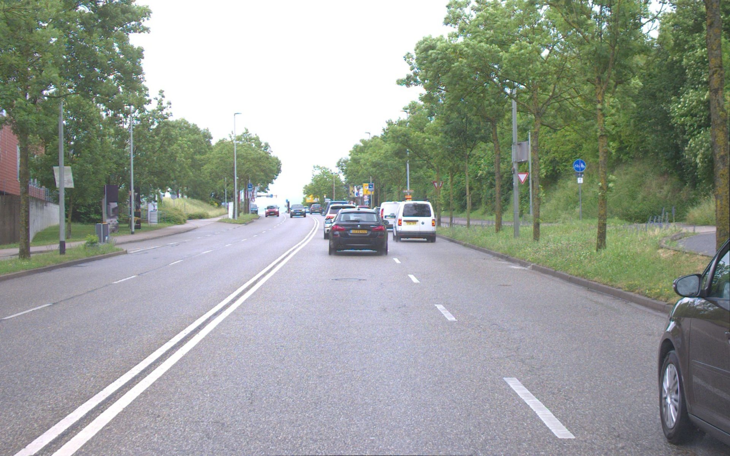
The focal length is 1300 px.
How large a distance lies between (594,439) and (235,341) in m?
6.89

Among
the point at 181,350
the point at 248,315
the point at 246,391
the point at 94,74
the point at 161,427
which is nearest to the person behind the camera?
the point at 161,427

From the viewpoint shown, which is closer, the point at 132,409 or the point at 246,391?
the point at 132,409

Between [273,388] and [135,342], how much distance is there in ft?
14.3

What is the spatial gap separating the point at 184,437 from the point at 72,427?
3.14 ft

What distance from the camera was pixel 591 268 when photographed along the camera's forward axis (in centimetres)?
2750

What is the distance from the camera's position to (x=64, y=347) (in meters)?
15.0

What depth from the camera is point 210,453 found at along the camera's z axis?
812cm

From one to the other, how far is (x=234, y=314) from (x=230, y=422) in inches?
361

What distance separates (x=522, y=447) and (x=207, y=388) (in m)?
3.37

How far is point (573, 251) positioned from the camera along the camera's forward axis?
103 ft

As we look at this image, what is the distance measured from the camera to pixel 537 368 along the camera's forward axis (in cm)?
1253

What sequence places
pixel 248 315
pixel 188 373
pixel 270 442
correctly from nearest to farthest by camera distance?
pixel 270 442, pixel 188 373, pixel 248 315

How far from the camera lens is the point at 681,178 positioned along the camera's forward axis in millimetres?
61909

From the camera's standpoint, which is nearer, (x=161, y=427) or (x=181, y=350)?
(x=161, y=427)

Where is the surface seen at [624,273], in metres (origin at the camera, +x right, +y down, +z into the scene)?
(4.97, 0.93, 24.75)

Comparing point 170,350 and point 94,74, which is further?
point 94,74

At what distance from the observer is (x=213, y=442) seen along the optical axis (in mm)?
8514

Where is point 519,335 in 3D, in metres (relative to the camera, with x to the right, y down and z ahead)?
(1.91, 1.36, 15.81)

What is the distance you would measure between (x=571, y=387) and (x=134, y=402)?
371 cm

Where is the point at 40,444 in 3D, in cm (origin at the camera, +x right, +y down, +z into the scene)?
(-207, 141, 836)

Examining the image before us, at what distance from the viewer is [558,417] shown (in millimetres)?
9538

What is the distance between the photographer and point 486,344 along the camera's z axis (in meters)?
14.6
